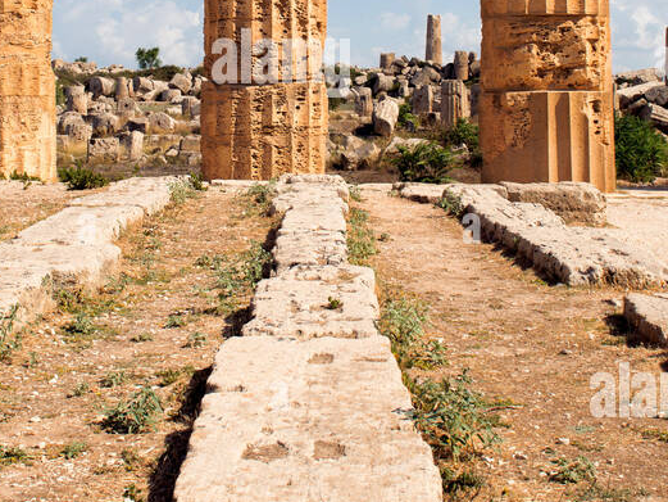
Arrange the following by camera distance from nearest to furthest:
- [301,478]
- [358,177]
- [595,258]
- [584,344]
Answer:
[301,478] < [584,344] < [595,258] < [358,177]

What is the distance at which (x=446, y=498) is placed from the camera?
328 centimetres

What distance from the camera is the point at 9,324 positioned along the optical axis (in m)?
4.81

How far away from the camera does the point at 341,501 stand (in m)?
2.84

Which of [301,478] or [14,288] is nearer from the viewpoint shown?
[301,478]

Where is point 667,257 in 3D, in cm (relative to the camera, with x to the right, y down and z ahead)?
(267, 3, 855)

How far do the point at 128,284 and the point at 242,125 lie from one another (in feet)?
21.9

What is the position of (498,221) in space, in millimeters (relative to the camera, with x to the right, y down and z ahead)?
(1366, -261, 8780)

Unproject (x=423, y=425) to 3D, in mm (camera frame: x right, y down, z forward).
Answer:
(309, 598, 3746)

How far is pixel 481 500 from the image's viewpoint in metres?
3.27

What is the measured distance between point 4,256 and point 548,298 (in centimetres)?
330

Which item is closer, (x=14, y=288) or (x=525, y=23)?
(x=14, y=288)

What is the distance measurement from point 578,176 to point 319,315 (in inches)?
358

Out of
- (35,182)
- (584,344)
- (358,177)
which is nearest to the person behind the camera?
(584,344)

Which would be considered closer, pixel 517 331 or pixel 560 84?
pixel 517 331

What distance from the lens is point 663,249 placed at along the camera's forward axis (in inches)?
359

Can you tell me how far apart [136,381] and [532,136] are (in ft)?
31.7

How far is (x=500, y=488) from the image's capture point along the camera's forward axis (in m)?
3.40

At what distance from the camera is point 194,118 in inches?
1204

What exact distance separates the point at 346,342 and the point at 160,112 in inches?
1052

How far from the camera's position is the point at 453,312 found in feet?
19.9

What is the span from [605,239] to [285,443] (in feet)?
16.5

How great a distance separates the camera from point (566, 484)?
3469mm
